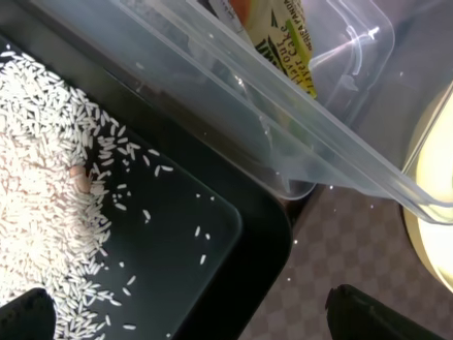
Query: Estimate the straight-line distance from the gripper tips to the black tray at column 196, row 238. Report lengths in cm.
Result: The black tray at column 196, row 238 lies roughly 10.7 cm from the fingertips.
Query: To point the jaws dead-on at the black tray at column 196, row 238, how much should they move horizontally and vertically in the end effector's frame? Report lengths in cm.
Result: The alignment correction needed for the black tray at column 196, row 238 in the end effector's frame is 0.5 cm right and 4.4 cm down.
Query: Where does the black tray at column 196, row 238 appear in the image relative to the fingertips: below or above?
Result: In the image, the black tray at column 196, row 238 is above the fingertips.
